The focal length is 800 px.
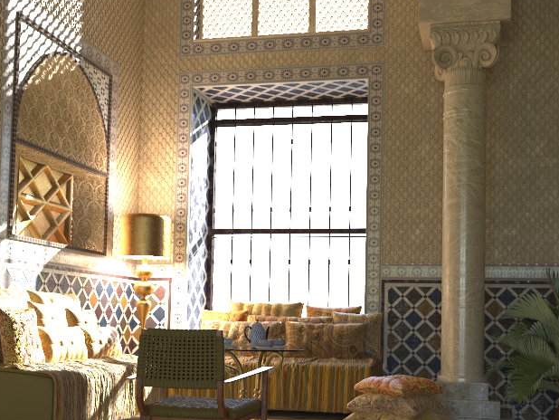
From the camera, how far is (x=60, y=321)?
30.6 ft

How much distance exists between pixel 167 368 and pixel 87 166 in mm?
6191

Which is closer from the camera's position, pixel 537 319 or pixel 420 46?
pixel 537 319

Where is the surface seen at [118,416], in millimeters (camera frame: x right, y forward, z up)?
(-1836, 8996, -2347)

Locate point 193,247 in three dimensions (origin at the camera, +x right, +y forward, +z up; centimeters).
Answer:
(-138, 1282, -60)

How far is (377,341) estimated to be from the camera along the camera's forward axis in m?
11.2

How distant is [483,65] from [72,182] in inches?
231

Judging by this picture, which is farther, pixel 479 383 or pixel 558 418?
pixel 479 383

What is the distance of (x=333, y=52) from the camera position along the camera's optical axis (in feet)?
40.8

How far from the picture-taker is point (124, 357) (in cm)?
1028

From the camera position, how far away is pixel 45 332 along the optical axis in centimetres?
876

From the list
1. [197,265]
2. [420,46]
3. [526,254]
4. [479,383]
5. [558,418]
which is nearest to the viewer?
[558,418]

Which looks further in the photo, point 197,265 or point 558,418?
point 197,265

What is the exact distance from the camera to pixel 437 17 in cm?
1096

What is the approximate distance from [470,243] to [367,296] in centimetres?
189

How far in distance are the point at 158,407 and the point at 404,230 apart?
22.0 feet

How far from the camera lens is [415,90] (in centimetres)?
1204

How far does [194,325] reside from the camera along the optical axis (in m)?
12.8

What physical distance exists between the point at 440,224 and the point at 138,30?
5686 millimetres

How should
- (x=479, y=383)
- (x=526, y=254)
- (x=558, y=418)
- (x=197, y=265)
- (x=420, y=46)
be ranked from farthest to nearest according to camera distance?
(x=197, y=265)
(x=420, y=46)
(x=526, y=254)
(x=479, y=383)
(x=558, y=418)

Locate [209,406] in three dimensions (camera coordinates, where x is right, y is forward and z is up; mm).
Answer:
(-509, 5725, -1425)

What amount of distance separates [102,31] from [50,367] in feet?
18.2

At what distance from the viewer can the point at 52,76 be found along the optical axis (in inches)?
411
